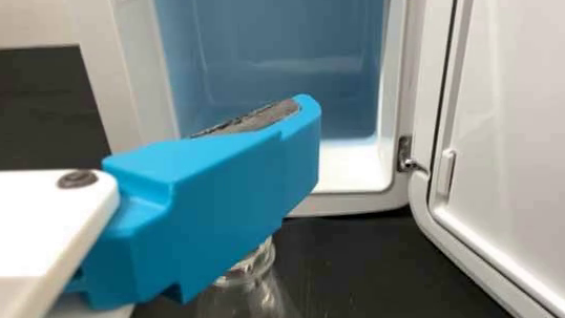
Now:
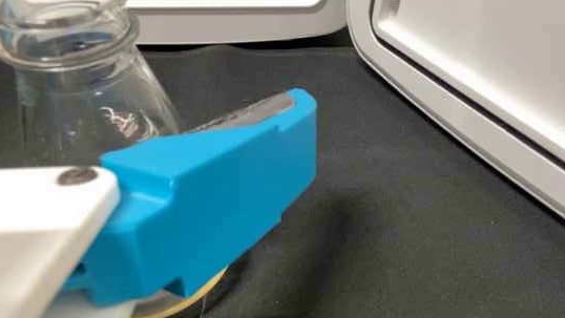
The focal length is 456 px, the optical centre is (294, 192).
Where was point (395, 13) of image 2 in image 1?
[446, 203]
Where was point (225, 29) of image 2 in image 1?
[314, 206]
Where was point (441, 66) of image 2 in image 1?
[484, 248]
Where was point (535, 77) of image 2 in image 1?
[555, 268]
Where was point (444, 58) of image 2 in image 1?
[487, 242]
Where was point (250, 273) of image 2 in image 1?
out of view
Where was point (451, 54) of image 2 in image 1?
[491, 239]
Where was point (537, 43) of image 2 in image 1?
[552, 244]
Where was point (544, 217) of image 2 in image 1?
out of view
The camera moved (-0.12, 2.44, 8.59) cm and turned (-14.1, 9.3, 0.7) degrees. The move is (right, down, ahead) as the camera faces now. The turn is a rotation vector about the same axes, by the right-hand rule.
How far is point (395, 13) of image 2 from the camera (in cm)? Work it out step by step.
In image 1: (446, 203)
Lens distortion: small
Without the rotation = (446, 203) rotated by (14.1, -9.3, -0.7) degrees = (369, 89)
Parallax in y = 89 − 13 = 76 px
Pixels from centre = 89 − 192 = -103 px
Depth = (focal length × move down − pixels from centre × move ahead) ÷ parallax = (456 × 2.44 − (-103) × 8.59) ÷ 76 = (1112.64 − (-884.77)) ÷ 76 = 1997.41 ÷ 76 = 26.3 cm
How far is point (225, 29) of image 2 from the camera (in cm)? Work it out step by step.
In image 1: (314, 206)
Lens distortion: small
Without the rotation = (314, 206) rotated by (14.1, -9.3, -0.7) degrees = (238, 92)
Parallax in y = 92 − 29 = 63 px
Pixels from centre = 92 − 192 = -100 px
Depth = (focal length × move down − pixels from centre × move ahead) ÷ parallax = (456 × 2.44 − (-100) × 8.59) ÷ 63 = (1112.64 − (-859)) ÷ 63 = 1971.64 ÷ 63 = 31.3 cm
